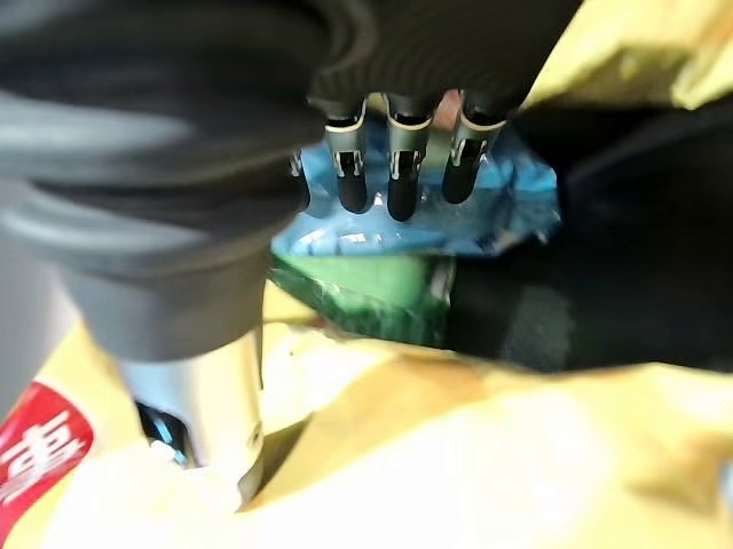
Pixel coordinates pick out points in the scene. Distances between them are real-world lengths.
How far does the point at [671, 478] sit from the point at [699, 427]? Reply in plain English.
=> Straight-line distance, the point at [699, 427] to the point at [671, 478]: 2.0 cm.
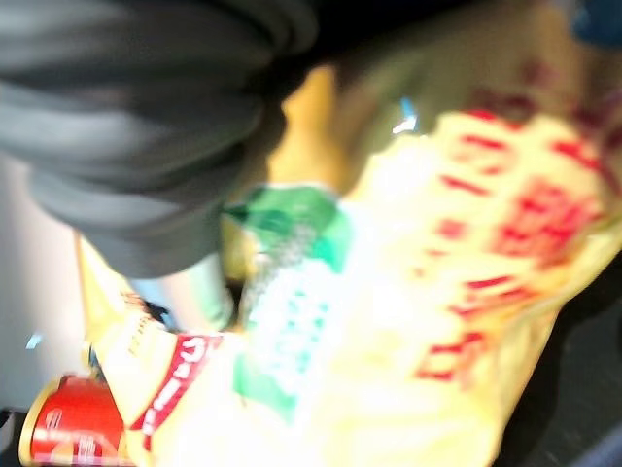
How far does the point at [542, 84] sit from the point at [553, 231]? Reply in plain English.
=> Straight-line distance, the point at [553, 231] to the point at [542, 84]: 3.2 cm.
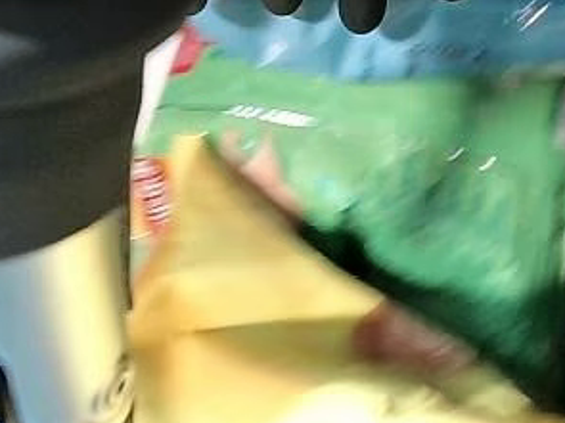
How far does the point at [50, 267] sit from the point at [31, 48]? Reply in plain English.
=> Straight-line distance, the point at [31, 48] to the point at [50, 267]: 2.4 cm.
